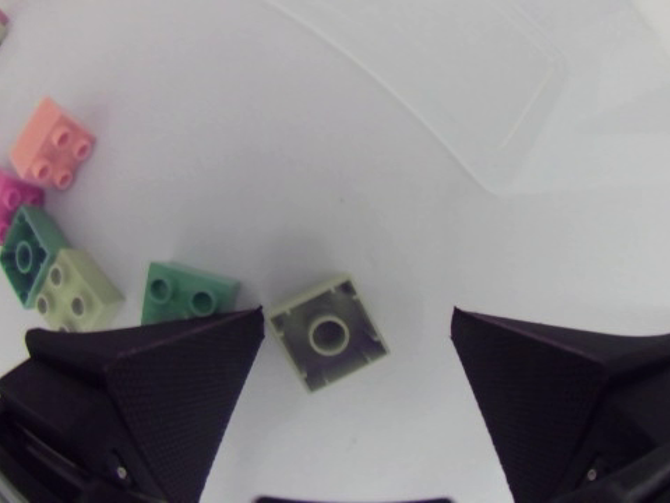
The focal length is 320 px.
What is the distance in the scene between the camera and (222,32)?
11.9 cm

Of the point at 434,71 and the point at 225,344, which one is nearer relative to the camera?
the point at 225,344

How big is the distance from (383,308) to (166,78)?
0.14 m

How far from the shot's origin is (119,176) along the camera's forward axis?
112mm

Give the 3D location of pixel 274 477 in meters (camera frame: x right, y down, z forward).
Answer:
(-0.030, 0.104, 0.117)

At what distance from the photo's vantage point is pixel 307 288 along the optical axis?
0.400 feet

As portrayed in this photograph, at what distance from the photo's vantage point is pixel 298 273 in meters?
0.12

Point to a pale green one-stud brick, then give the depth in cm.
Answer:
(330, 331), 10.2 cm

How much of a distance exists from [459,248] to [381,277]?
1.48 inches

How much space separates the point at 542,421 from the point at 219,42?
180 mm

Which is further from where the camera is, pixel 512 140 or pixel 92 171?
pixel 512 140

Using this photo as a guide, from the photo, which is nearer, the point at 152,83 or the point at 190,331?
the point at 190,331

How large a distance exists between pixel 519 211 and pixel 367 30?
0.12m

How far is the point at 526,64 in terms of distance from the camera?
14.0 cm

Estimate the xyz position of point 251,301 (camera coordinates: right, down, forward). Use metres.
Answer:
(-0.032, 0.019, 0.119)

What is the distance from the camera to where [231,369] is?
0.08m

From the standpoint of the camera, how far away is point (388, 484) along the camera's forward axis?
12.4 centimetres

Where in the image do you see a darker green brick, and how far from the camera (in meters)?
(189,292), 0.101 meters

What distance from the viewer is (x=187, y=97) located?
0.12 m
